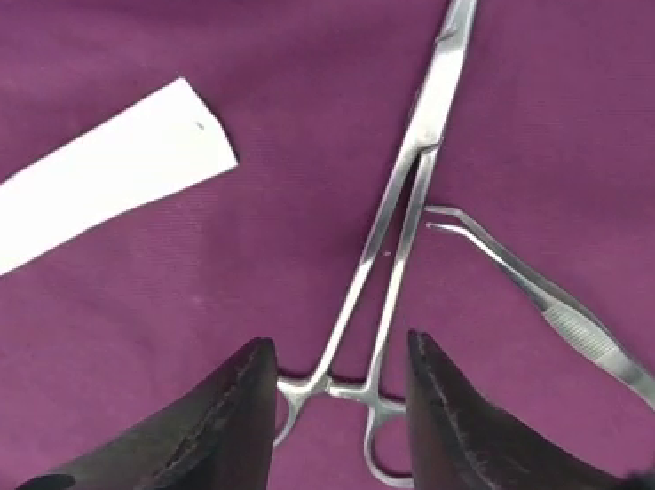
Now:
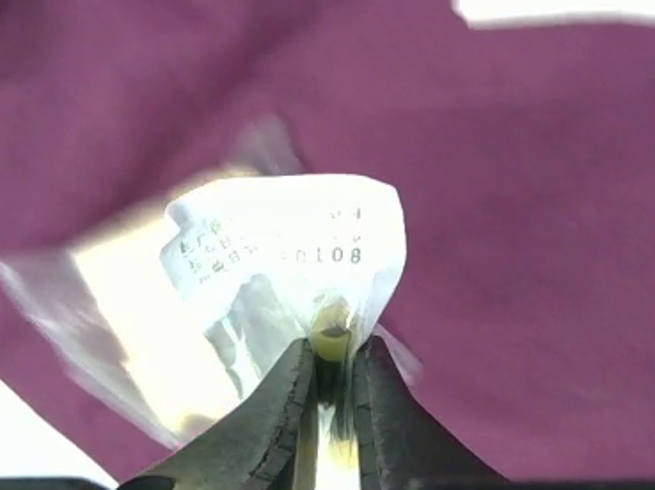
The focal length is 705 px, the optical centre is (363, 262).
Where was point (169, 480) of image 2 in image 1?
on the gripper
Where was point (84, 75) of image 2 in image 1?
out of view
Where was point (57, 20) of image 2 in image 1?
out of view
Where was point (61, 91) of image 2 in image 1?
out of view
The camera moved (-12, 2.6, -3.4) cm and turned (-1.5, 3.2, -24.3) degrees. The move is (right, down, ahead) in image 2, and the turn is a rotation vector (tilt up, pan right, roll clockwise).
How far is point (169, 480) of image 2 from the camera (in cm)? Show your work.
Match in image 1: it moves with the camera, so can't triangulate
Estimated depth ≈ 7.6 cm
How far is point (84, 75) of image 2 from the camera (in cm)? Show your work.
Match in image 1: out of view, so can't triangulate
Estimated depth ≈ 21.9 cm
